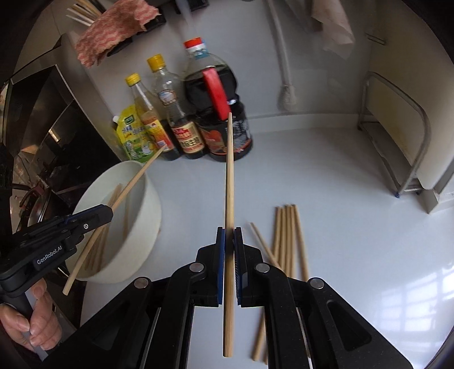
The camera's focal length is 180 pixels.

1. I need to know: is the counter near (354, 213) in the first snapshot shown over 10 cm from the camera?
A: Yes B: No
A
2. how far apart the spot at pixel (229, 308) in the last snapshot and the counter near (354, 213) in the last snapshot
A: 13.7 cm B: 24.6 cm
B
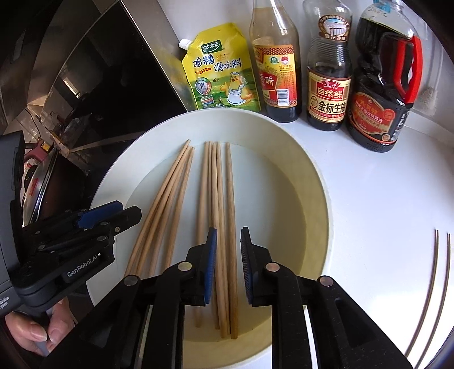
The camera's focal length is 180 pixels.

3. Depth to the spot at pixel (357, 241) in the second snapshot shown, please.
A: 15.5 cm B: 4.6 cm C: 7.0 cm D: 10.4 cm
A
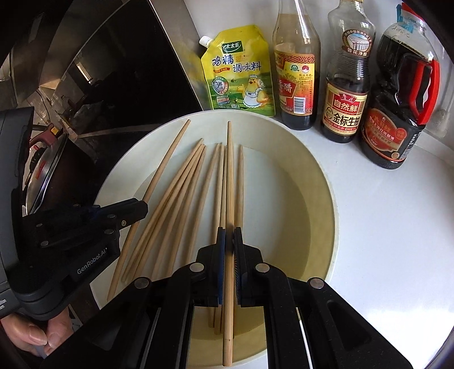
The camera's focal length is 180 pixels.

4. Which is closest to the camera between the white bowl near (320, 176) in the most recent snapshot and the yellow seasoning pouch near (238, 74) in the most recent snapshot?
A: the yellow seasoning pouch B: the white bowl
B
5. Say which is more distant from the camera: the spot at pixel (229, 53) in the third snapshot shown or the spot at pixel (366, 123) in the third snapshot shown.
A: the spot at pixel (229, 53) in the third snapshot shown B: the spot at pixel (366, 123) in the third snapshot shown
A
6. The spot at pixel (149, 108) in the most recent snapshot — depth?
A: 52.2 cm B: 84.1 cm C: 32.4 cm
C
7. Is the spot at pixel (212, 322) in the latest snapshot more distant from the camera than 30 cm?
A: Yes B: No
B
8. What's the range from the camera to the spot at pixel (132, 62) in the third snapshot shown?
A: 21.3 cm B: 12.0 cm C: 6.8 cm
A
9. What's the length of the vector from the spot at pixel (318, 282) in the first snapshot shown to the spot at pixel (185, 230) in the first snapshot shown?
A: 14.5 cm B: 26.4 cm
B
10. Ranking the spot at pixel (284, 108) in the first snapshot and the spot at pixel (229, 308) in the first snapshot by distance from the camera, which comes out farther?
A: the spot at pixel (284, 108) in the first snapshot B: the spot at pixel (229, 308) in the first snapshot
A
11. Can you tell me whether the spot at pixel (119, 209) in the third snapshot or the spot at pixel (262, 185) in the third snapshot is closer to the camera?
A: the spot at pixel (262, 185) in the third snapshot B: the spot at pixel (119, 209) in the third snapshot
B
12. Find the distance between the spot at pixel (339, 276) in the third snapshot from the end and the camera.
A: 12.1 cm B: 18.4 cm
B
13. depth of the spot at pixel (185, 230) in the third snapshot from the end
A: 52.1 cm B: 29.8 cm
B
